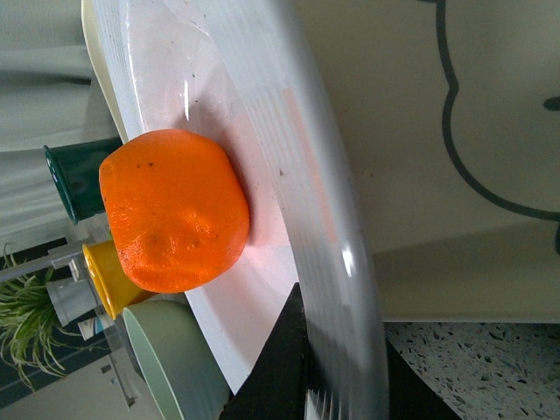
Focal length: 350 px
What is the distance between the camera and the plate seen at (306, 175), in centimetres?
5.8 cm
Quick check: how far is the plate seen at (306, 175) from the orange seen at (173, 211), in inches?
3.4 in
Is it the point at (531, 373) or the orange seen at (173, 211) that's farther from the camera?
the orange seen at (173, 211)
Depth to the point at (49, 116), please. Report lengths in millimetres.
452 mm
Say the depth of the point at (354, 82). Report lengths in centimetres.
9.0 cm
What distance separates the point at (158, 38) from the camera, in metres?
0.157 m
